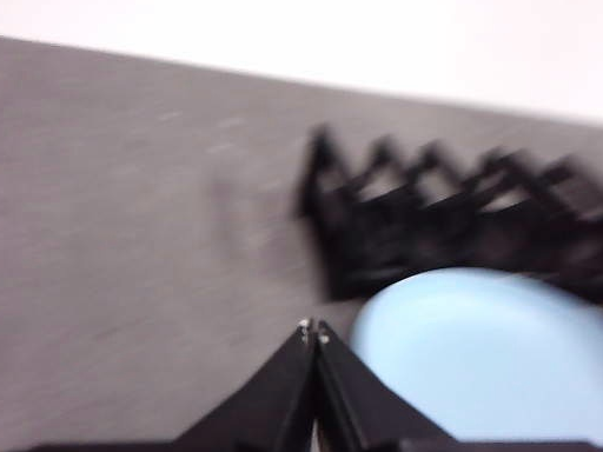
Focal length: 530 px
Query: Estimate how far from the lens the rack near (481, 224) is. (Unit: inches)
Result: 17.0
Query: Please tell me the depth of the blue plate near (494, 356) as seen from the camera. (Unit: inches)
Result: 13.2
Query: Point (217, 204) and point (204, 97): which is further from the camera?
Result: point (204, 97)
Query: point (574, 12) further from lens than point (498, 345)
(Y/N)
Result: Y
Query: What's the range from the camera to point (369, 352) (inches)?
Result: 12.3
